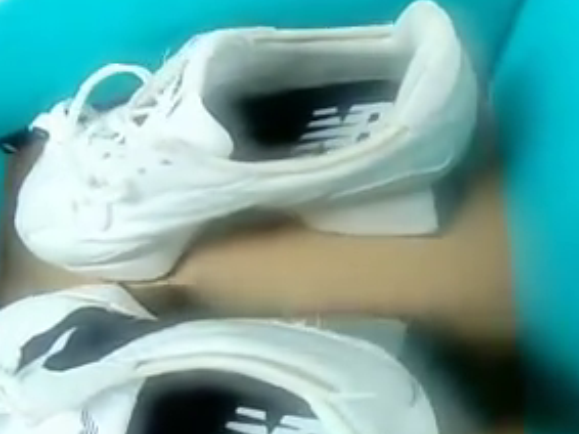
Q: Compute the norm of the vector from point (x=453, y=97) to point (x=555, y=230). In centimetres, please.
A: about 7.6 cm
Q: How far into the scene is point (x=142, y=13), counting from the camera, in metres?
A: about 0.204 m
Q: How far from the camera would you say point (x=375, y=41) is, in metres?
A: about 0.184 m
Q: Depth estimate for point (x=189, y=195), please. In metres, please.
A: about 0.181 m
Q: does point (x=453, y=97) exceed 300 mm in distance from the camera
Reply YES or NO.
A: NO
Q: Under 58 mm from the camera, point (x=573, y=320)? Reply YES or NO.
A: NO
